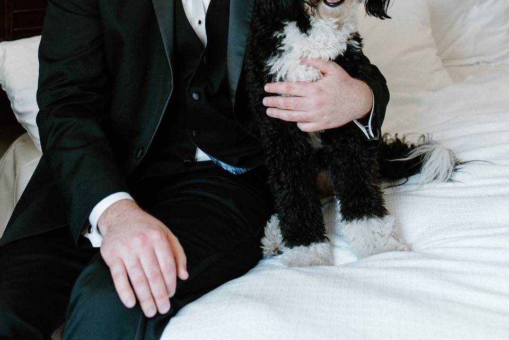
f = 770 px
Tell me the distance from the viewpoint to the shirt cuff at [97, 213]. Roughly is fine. 1.12 metres
